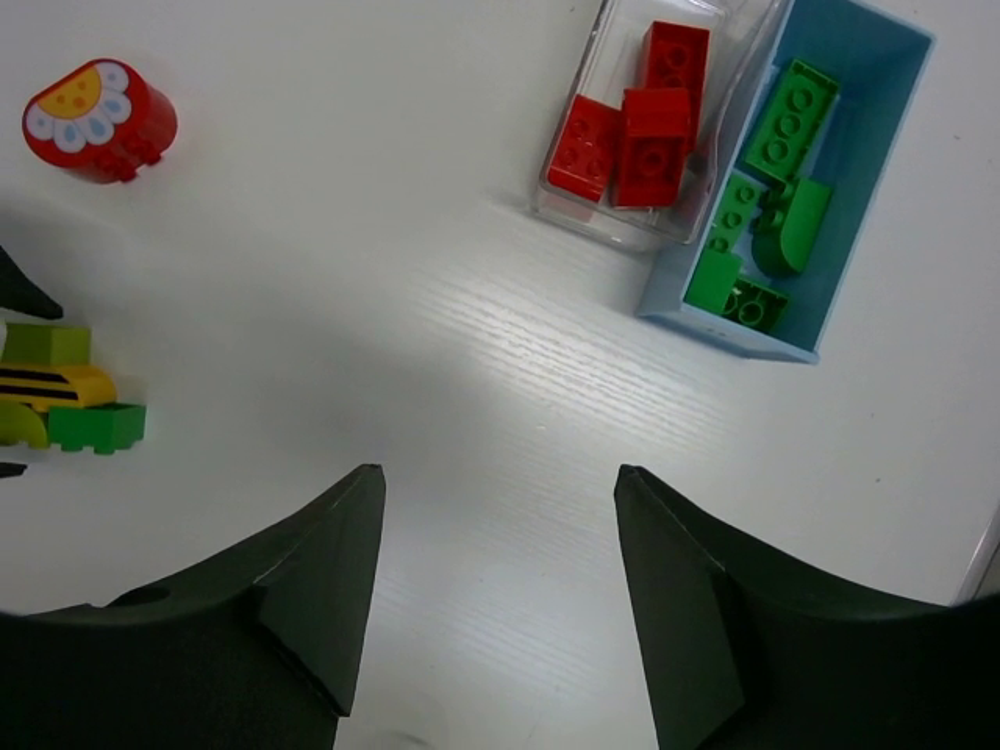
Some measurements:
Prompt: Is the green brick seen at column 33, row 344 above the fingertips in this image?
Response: yes

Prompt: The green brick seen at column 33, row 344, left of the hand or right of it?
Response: left

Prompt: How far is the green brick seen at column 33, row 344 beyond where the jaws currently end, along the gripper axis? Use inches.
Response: 5 inches

